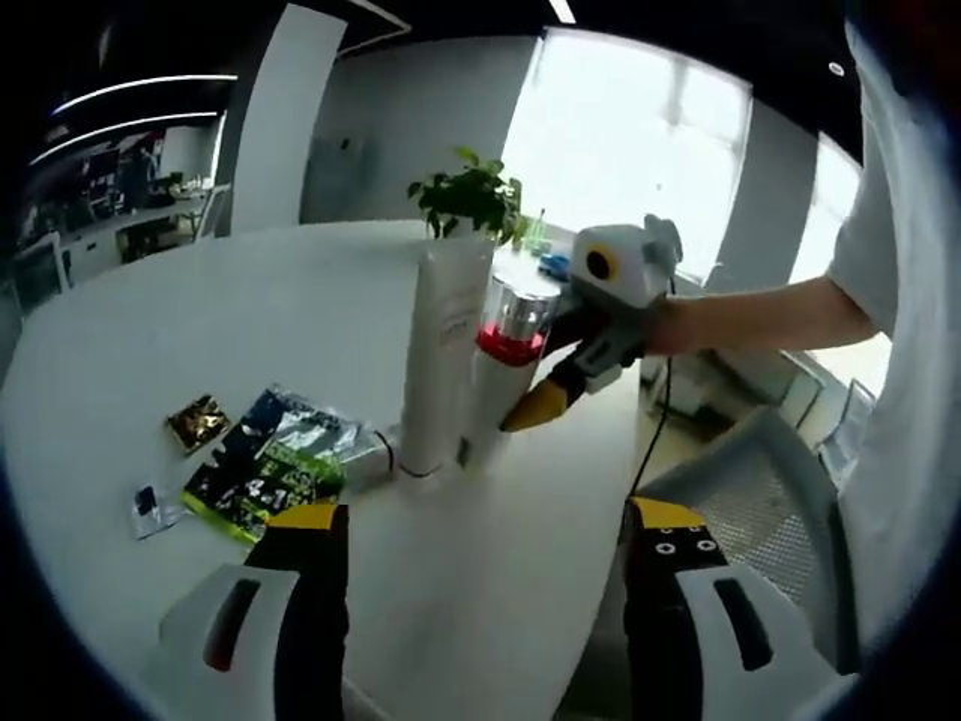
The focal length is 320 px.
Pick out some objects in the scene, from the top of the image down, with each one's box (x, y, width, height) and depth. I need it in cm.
green potted plant: [407, 147, 123, 99]; 85.5 cm
clear green bottle: [526, 209, 24, 48]; 149.9 cm
white tube: [398, 234, 95, 244]; 14.7 cm
blue object: [539, 254, 32, 28]; 105.6 cm

